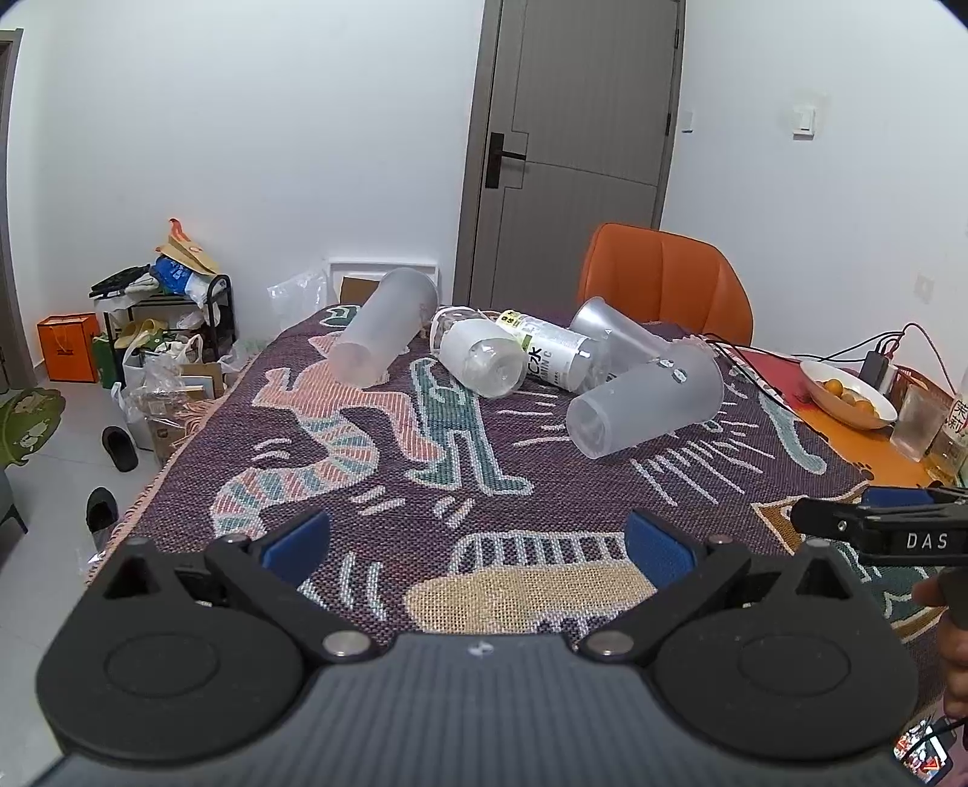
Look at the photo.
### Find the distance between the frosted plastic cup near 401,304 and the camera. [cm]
about 49.1 centimetres

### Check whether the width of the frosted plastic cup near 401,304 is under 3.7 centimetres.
no

